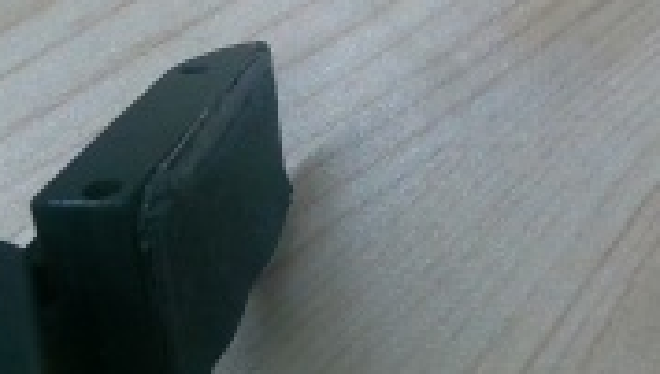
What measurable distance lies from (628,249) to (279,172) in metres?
0.045

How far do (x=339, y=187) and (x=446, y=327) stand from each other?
0.024 meters

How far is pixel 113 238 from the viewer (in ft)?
0.229

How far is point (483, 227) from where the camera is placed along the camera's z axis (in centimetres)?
10.6

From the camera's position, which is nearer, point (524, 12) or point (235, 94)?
point (235, 94)

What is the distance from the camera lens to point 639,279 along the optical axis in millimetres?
99

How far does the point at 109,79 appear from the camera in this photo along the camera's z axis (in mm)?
124

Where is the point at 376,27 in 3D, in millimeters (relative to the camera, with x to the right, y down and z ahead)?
(7, -24, 119)

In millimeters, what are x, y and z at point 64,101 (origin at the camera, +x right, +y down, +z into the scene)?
(-37, -13, 124)

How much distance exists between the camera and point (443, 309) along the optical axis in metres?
0.103

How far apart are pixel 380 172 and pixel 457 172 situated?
1.1 centimetres

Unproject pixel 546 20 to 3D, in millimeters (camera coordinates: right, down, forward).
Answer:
(32, -24, 114)

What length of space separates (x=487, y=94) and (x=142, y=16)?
5.3 centimetres

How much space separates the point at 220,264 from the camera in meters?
0.083

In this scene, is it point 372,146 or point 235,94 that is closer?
point 235,94

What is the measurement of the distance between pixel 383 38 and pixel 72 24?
0.047m

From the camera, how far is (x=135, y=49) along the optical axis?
0.125 m

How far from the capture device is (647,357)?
9.6 cm

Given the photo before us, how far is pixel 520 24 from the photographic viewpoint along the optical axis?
0.375 feet

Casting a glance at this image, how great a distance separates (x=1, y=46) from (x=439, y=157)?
0.067 metres

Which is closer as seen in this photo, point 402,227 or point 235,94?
point 235,94
